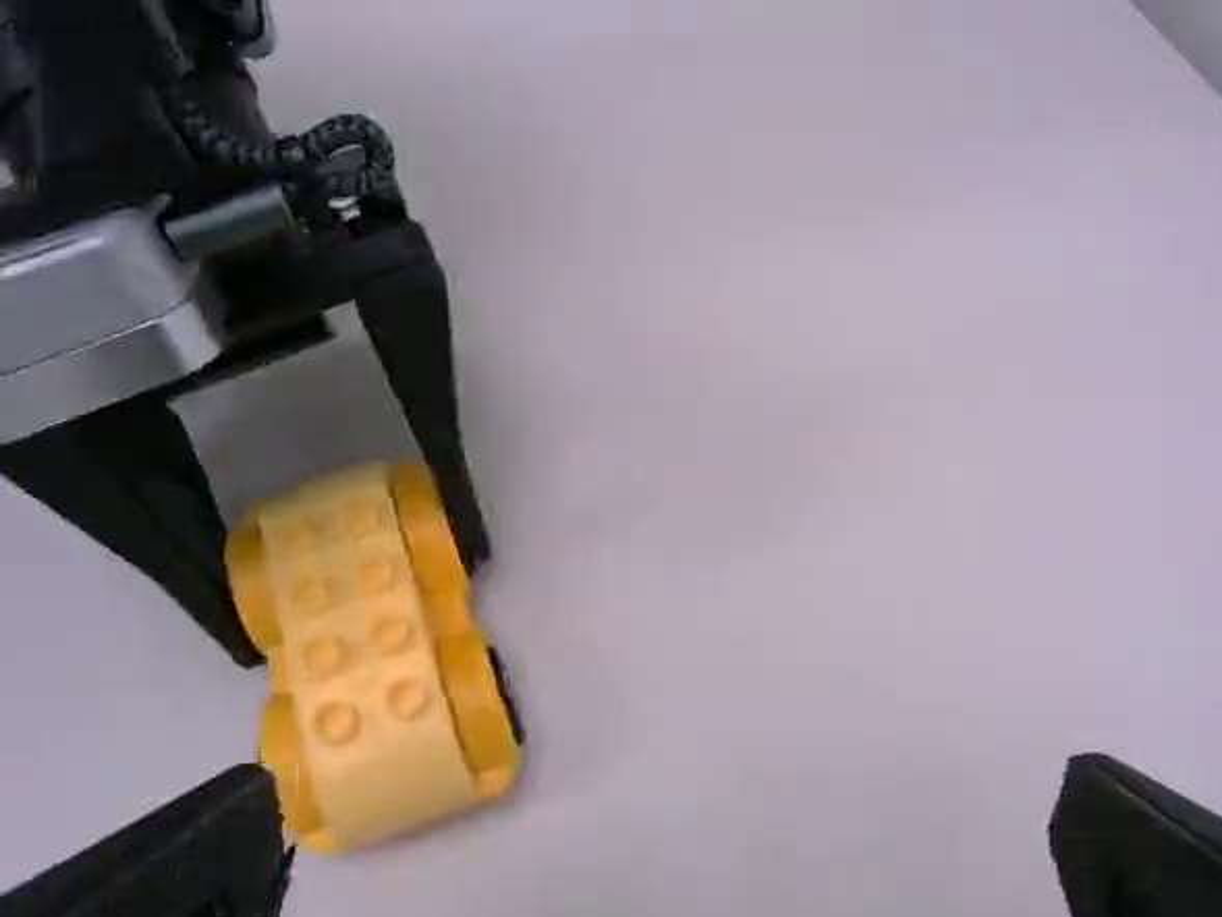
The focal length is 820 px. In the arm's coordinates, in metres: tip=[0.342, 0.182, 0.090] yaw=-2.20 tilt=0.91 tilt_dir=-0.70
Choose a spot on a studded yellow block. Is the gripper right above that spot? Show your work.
Studded yellow block: pixel (389, 735)
Spot straight below the gripper: (633, 862)
Gap right in the picture ≈ -0.056 m
Gap up in the picture ≈ 0.023 m
Picture right, in the arm's axes = (cos(yaw), sin(yaw)) = (cos(-2.20), sin(-2.20)) = (-0.589, -0.808)
Picture up, in the arm's axes = (-sin(yaw), cos(yaw)) = (0.808, -0.589)
Move = gap right * picture right + gap up * picture up = -0.056 * (-0.589, -0.808) + 0.023 * (0.808, -0.589) = (0.052, 0.032) m
New position = tip + move = (0.342, 0.182) + (0.052, 0.032) = (0.394, 0.214) m
Distance to move = sqrt(0.052^2 + 0.032^2) = 0.061 m
Lined up (within 0.02 m)? 0.061 >= 0.02, so no
